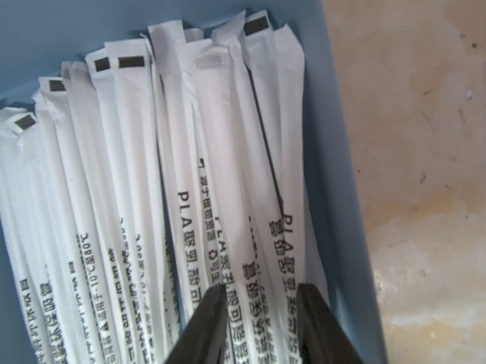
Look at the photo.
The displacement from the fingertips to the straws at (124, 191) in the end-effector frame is 63 mm to the left, 21 mm up and 40 mm forward.
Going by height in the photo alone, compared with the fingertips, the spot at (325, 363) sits lower.
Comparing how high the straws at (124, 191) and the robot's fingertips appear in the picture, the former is higher.
